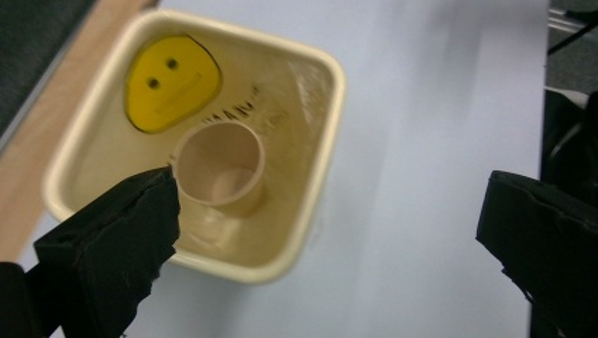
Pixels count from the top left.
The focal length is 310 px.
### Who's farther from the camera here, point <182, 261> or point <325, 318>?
point <325, 318>

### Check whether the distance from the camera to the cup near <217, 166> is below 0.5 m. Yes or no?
Yes.

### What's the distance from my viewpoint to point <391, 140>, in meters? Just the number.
0.348

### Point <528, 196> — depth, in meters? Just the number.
0.072

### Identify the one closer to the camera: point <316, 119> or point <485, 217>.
point <485, 217>

